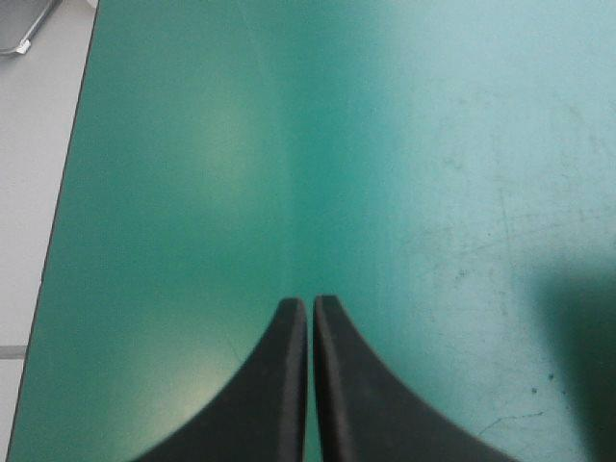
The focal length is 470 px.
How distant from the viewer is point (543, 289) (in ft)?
0.993

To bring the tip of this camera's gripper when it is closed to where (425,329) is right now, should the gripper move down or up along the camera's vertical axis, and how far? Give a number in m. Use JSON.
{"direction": "down", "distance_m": 0.048}

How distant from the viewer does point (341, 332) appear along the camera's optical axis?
0.097m

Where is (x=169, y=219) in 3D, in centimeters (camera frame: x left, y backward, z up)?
(10.0, -35.5, -0.9)

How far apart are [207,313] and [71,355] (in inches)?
3.97

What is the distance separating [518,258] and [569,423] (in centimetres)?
9.9

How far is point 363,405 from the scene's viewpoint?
0.072 metres

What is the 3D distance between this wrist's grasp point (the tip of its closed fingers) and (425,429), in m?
0.057

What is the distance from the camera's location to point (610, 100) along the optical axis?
32.7 centimetres

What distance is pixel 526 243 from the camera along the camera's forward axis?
1.027ft

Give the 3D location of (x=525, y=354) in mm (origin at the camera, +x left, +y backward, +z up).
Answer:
(-135, -295, -91)

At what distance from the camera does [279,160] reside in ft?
1.207

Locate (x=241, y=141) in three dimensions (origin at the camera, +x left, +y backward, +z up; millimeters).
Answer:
(49, -369, 51)

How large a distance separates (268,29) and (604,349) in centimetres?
33.6

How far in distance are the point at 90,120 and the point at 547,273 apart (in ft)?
1.185

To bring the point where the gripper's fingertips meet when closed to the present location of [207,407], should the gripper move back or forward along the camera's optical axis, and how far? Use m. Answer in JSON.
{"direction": "back", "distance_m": 0.048}

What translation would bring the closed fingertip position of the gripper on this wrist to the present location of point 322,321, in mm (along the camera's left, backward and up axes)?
(-2, 19, 7)

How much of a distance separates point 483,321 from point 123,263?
0.827 feet

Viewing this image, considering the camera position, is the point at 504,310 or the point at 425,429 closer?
the point at 425,429

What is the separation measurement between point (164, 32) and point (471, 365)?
355mm

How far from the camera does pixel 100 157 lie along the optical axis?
1.259ft

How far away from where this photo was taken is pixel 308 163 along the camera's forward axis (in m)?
0.359

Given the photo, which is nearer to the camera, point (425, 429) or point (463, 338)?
point (425, 429)

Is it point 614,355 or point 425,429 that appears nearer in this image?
point 425,429

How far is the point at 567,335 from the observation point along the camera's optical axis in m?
0.292
